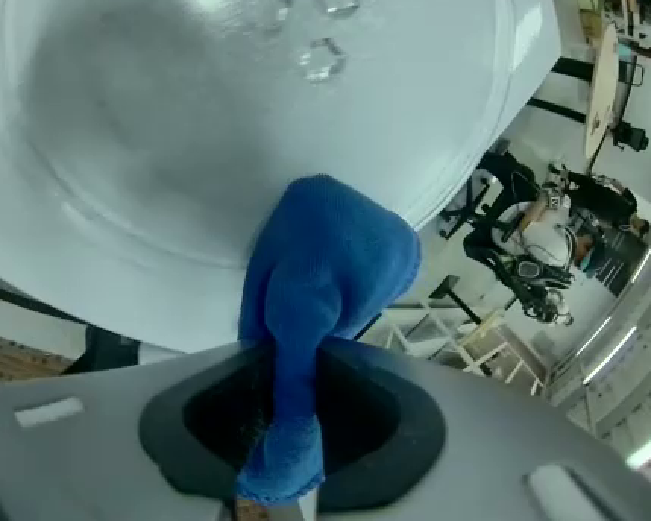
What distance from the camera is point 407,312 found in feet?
7.837

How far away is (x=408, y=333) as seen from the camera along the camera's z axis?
2796mm

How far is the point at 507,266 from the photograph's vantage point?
4.549ft

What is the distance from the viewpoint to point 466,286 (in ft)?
10.395

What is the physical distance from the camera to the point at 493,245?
142.5 centimetres

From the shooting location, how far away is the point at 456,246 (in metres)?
2.324
